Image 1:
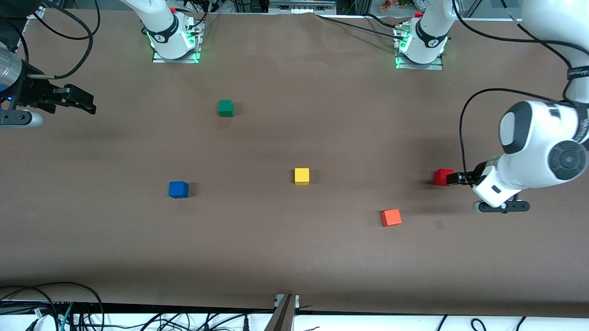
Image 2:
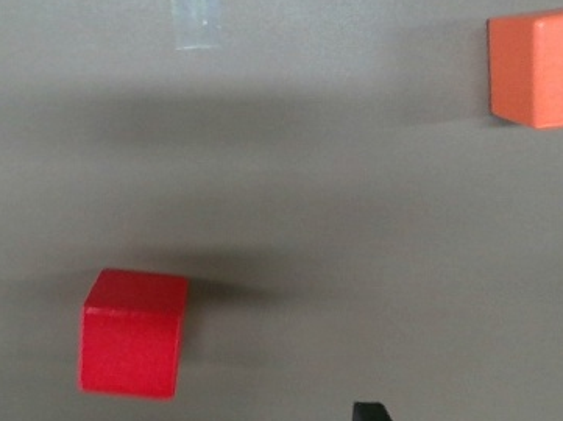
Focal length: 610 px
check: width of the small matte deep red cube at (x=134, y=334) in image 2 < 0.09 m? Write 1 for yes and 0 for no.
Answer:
1
